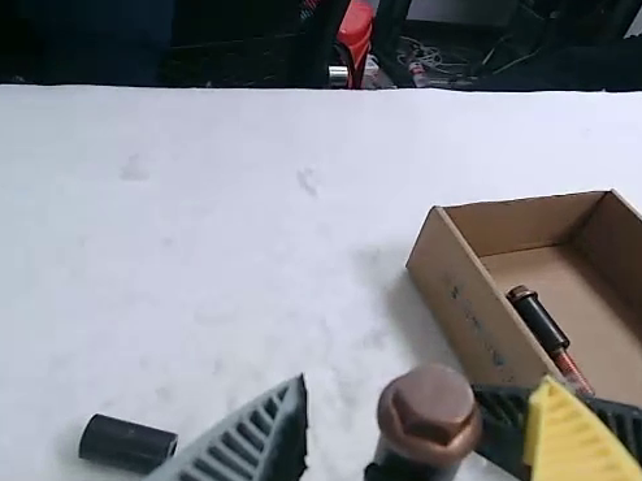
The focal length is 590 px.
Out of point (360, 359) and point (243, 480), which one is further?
point (360, 359)

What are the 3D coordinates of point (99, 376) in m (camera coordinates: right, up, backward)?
(-0.116, -0.071, -0.312)

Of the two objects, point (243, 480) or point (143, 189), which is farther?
point (143, 189)

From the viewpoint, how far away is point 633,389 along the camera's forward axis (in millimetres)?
374

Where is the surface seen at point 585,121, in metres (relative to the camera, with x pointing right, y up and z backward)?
(0.296, 0.133, -0.652)

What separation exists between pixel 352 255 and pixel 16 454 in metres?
0.23

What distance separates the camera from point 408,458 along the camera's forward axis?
0.11 m

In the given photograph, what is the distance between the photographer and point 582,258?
471 mm

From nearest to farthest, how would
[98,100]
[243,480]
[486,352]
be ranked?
1. [243,480]
2. [486,352]
3. [98,100]

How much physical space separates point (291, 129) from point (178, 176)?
0.12 metres

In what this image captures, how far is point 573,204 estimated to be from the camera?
1.445 feet

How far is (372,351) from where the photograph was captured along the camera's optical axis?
34.8 centimetres

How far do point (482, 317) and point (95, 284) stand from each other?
0.758 feet

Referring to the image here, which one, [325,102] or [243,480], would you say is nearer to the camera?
[243,480]

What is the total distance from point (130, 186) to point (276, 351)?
0.17 metres

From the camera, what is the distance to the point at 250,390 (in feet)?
1.03

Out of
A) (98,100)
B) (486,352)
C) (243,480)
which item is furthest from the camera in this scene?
(98,100)

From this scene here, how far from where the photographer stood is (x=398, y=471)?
114 millimetres

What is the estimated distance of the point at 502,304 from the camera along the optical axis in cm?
32.3

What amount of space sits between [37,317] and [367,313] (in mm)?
191

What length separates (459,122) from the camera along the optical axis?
59.1cm

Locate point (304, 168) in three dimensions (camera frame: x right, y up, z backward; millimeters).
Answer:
(-13, 58, -475)
